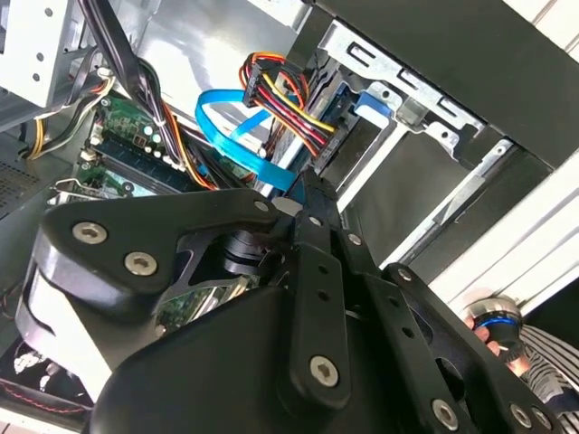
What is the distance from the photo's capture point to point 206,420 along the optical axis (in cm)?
5.6

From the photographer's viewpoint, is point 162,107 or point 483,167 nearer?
point 483,167

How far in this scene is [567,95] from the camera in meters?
0.145

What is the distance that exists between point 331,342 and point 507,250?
1.321ft

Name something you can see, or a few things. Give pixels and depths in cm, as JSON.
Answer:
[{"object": "blue bracket", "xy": [373, 102], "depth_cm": 16.6}]

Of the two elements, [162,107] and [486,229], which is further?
[162,107]

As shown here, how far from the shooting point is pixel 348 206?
354 mm

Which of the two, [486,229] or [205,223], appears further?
[486,229]

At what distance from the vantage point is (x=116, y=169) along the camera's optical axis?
1.096 feet

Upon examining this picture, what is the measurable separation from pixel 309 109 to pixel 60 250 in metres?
0.165

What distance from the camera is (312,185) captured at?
0.156 meters

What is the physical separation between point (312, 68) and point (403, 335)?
8.62 inches

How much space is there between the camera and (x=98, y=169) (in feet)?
1.151

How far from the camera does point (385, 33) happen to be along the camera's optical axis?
0.137 m

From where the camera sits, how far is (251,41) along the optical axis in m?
0.300

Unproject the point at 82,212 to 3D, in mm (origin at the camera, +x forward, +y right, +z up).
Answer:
(77, -45, 0)

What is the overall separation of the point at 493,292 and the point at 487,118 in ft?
1.155

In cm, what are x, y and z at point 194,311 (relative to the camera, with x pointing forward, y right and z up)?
(35.1, -9.2, -9.5)
